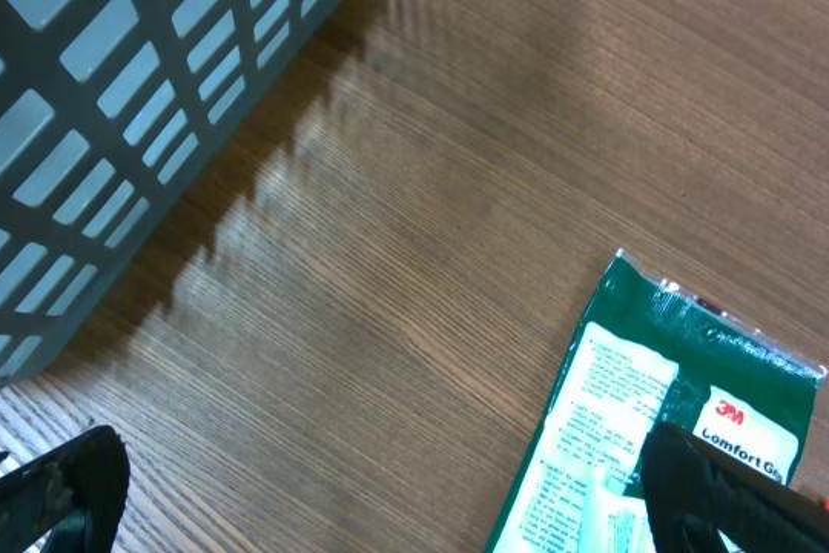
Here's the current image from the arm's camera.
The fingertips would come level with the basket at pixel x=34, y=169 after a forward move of 77 mm.
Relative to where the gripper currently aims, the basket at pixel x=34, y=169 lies 106 mm left and 36 mm up.
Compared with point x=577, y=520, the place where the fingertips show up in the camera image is higher.
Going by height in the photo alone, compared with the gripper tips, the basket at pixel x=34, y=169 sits higher.
